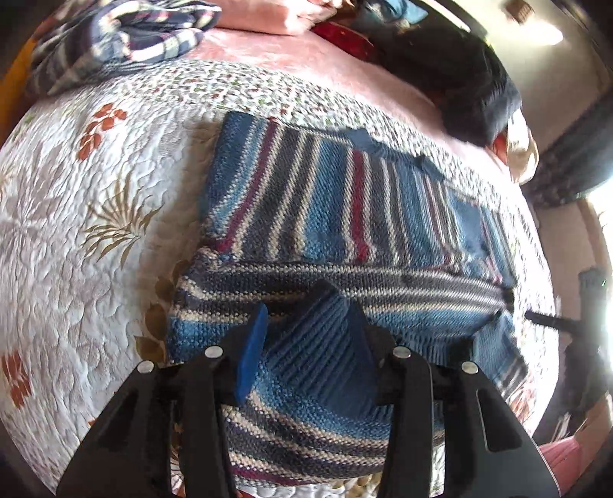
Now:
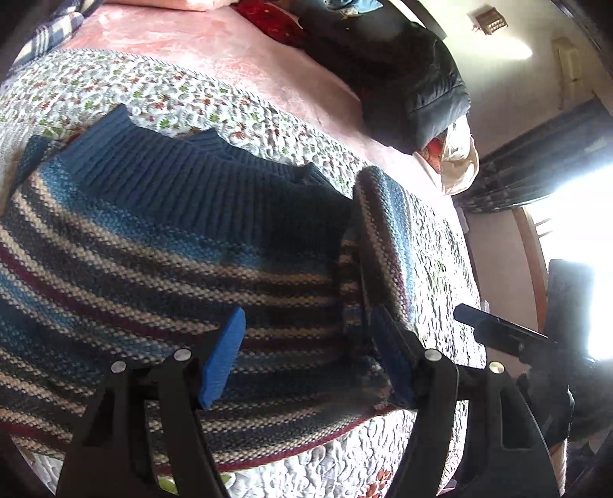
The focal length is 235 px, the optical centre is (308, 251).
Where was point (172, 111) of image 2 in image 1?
[328, 113]
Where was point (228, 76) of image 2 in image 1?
[346, 91]
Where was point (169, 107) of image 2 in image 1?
[325, 111]
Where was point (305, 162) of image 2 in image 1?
[416, 154]
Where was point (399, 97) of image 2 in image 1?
[468, 102]
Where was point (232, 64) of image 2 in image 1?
[344, 81]
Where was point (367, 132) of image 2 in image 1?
[448, 131]
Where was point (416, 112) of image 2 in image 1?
[482, 114]
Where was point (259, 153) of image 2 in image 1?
[391, 147]
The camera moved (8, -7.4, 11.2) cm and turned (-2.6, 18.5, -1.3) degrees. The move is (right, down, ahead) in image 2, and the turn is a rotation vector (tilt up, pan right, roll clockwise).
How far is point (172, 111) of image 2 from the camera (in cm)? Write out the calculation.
Match in image 1: (328, 113)
Lens distortion: too large to triangulate
Depth ≈ 18.4 cm
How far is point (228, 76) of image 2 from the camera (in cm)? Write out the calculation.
Match in image 1: (346, 91)
Lens distortion: too large to triangulate
Depth ≈ 26.0 cm
